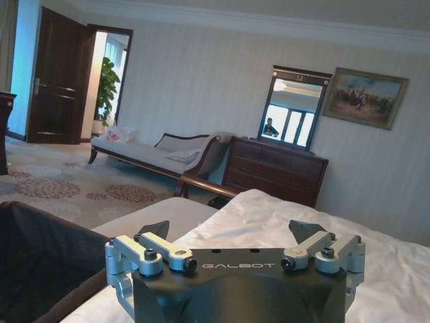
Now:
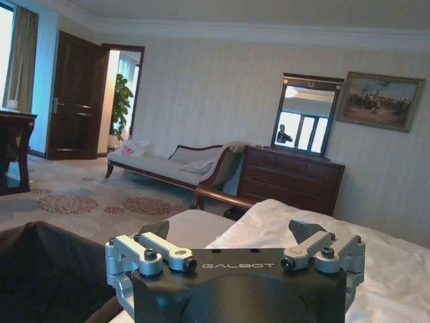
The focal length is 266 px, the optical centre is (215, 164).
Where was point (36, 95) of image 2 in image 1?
[16, 75]
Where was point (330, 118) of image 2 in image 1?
[316, 112]
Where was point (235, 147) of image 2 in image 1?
[222, 137]
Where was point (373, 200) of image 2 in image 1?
[354, 195]
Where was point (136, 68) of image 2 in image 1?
[124, 52]
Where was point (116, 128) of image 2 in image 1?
[101, 113]
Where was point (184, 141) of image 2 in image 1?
[170, 130]
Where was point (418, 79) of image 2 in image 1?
[402, 79]
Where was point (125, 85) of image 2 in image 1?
[112, 69]
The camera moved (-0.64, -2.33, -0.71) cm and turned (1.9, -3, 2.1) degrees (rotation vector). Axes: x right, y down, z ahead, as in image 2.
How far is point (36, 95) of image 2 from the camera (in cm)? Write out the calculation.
Match in image 1: (16, 75)
Lens distortion: small
Corrected for the turn = (16, 75) rotated by (-1.9, 3, -2.1) degrees = (36, 94)
Disparity in y = 94 - 95 = -1 px, too small to triangulate
Estimated depth ≈ 528.0 cm
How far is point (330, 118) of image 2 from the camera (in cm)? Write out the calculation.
Match in image 1: (316, 112)
Lens distortion: small
Corrected for the turn = (316, 112) rotated by (-1.9, 3, -2.1) degrees = (330, 116)
Disparity in y = 116 - 118 = -2 px, too small to triangulate
Estimated depth ≈ 443.2 cm
